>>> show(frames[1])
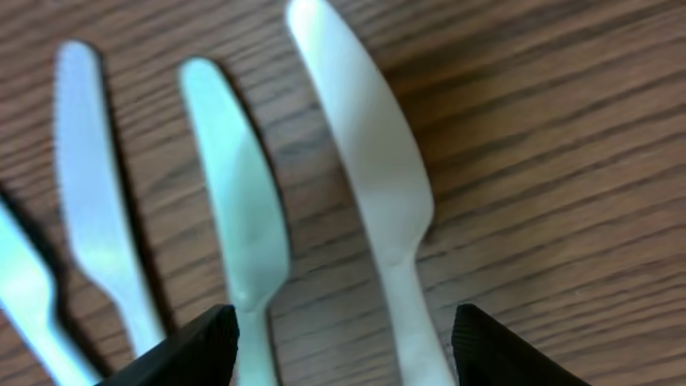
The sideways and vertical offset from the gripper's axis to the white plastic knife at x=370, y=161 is 0.9 cm to the right and 3.5 cm up.
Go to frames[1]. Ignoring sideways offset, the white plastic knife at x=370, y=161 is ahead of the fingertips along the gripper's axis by 3.1 cm.
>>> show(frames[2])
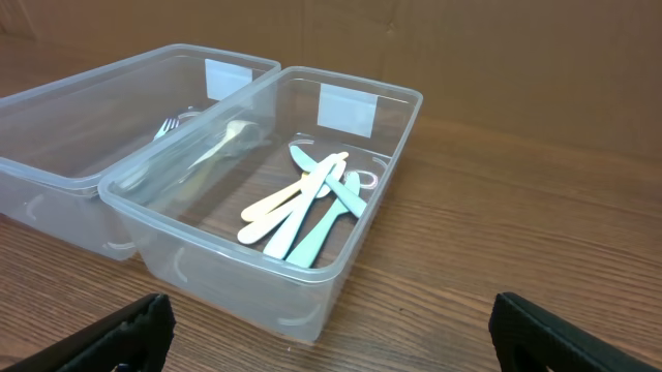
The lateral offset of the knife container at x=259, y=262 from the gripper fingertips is 4.0 cm to the left.
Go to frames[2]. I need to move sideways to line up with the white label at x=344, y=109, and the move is 2.1 cm to the right.
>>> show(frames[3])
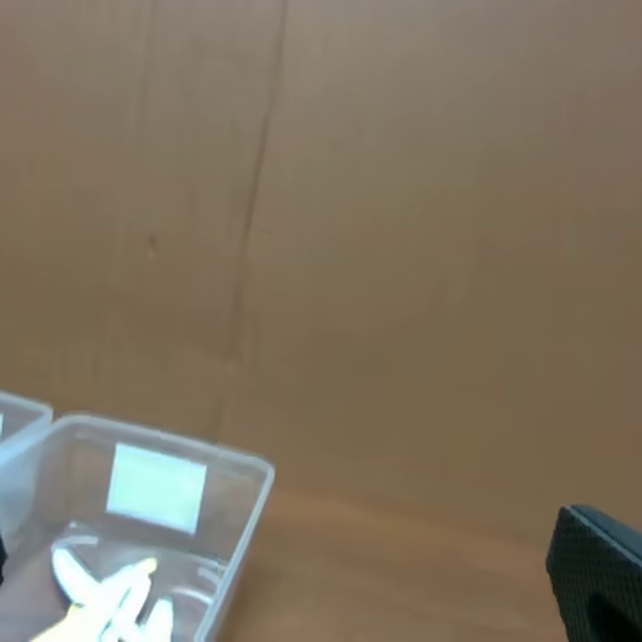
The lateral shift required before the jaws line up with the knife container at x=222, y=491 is 4.1 cm to the left.
